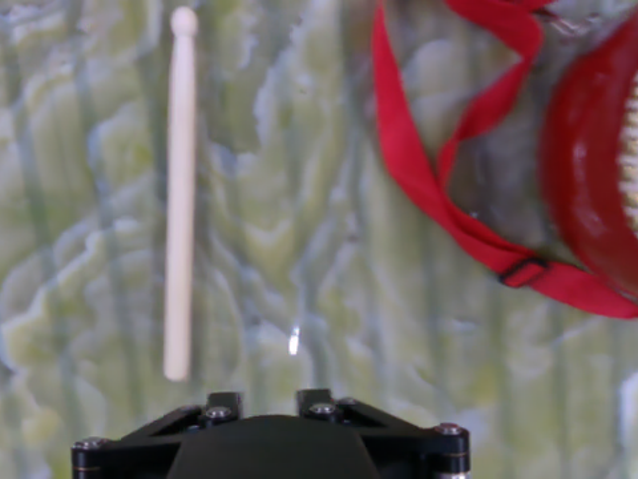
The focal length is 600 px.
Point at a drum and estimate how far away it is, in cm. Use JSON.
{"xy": [617, 168], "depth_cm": 28.3}
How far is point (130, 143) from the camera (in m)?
0.365
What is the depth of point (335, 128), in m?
0.370
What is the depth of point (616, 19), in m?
0.321
